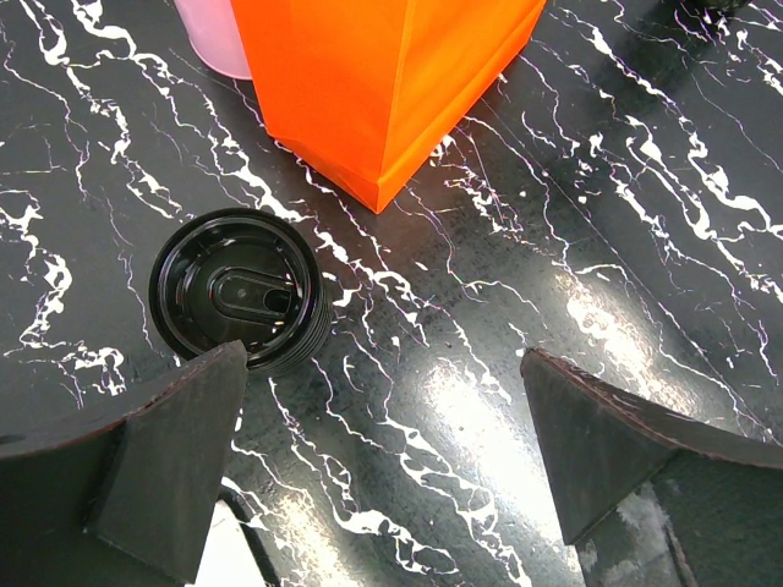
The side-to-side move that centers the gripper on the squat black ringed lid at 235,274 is 8.8 centimeters to the left.
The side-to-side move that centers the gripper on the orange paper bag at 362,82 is 1.4 centimeters to the left.
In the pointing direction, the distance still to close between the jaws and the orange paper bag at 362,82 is 14.5 centimeters.
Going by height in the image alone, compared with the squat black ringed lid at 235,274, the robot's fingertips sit lower.
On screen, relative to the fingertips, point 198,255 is higher.
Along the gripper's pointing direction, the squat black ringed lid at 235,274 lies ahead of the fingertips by 10.2 centimeters.
